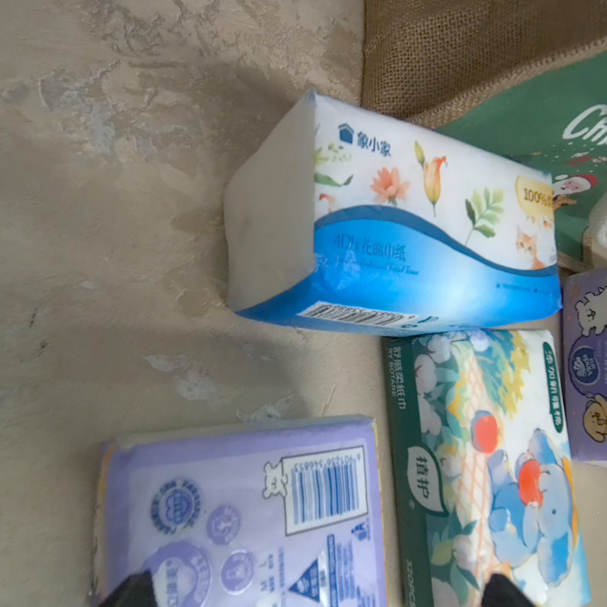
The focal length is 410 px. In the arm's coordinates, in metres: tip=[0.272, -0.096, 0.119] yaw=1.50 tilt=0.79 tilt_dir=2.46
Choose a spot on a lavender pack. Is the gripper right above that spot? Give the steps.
Lavender pack: pixel (236, 498)
Spot straight below the gripper: (254, 514)
Error right in the image: about -0.006 m
Error up in the image: about 0.005 m
Image right, in the arm's axes = (cos(yaw), sin(yaw)) = (cos(1.50), sin(1.50)) = (0.071, 0.997)
Image up, in the arm's axes = (-sin(yaw), cos(yaw)) = (-0.997, 0.071)
Move = error right * image right + error up * image up = -0.006 * (0.071, 0.997) + 0.005 * (-0.997, 0.071) = (-0.005, -0.006) m
Target = tip + move = (0.272, -0.096) + (-0.005, -0.006) = (0.267, -0.102) m
Distance to move = sqrt((-0.005)^2 + (-0.006)^2) = 0.008 m
Lined up (within 0.02 m)? 0.008 < 0.02, so yes
